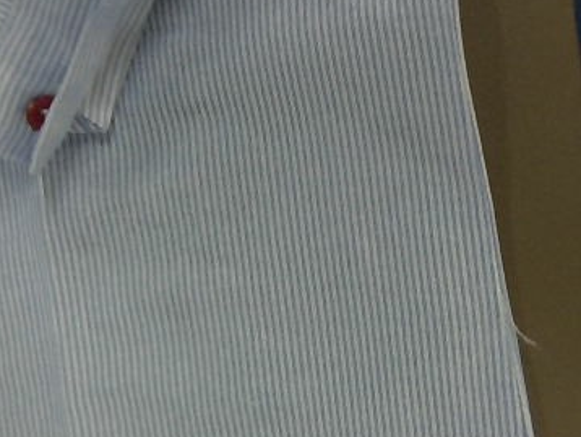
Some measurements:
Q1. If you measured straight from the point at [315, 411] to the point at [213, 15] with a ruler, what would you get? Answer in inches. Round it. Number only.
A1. 5

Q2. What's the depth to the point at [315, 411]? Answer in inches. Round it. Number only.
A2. 10

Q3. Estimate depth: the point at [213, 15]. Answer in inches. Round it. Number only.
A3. 10

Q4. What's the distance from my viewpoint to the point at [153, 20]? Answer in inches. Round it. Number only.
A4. 10

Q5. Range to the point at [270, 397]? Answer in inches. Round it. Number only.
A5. 10

